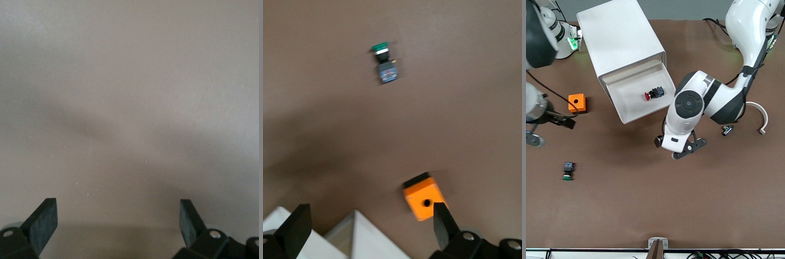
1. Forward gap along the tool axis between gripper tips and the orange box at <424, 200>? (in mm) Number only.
311
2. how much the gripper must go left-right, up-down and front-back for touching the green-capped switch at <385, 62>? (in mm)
right by 11, up by 169 and forward by 294
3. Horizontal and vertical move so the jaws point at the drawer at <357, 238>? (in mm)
left by 50 and down by 206
